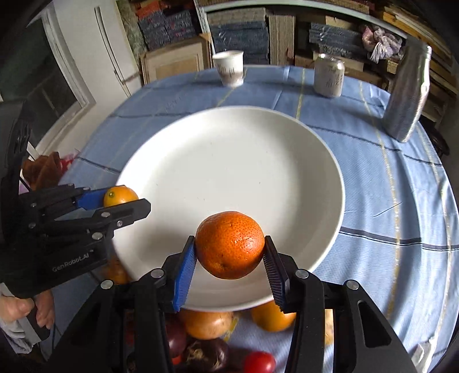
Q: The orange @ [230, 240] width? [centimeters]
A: 4.3 centimeters
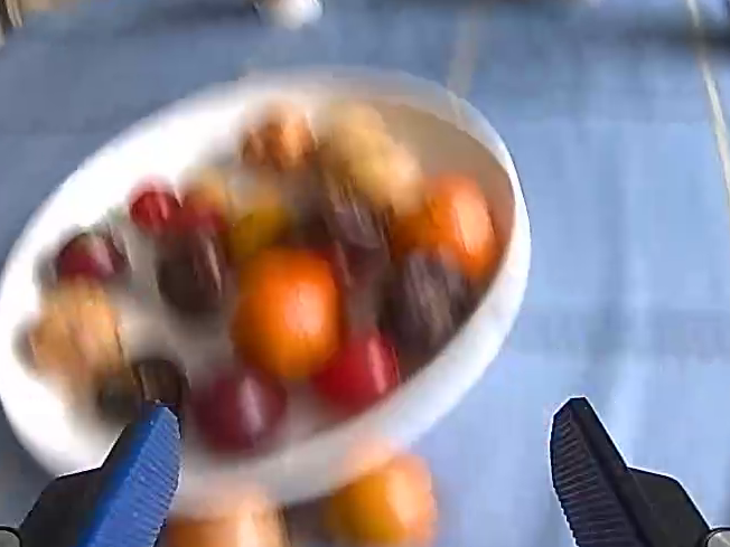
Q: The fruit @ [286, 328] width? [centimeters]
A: 4.0 centimeters
